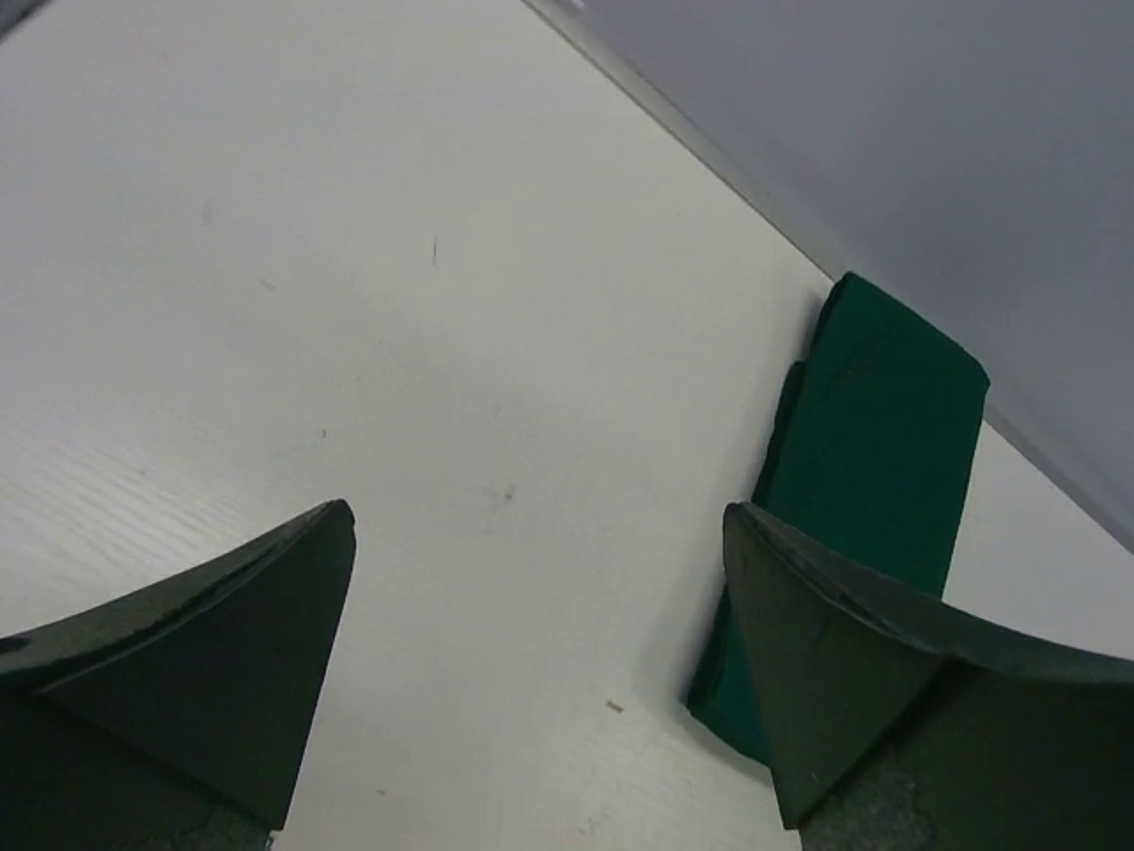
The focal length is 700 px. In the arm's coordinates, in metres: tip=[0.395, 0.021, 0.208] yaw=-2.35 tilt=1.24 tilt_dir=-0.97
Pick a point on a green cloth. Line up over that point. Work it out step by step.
Green cloth: pixel (872, 444)
Spot straight below the gripper: (341, 580)
Offset right in the image ≈ 0.325 m
Offset up in the image ≈ 0.105 m
Image right, in the arm's axes = (cos(yaw), sin(yaw)) = (cos(-2.35), sin(-2.35)) = (-0.703, -0.711)
Image up, in the arm's axes = (-sin(yaw), cos(yaw)) = (0.711, -0.703)
Move = offset right × image right + offset up × image up = 0.325 × (-0.703, -0.711) + 0.105 × (0.711, -0.703) = (-0.154, -0.305) m
Goal = tip + move = (0.395, 0.021) + (-0.154, -0.305) = (0.241, -0.284) m
Length of the move = √((-0.154)² + (-0.305)²) = 0.342 m
Lined up before the move (within 0.02 m)? 0.342 ≥ 0.02, so no
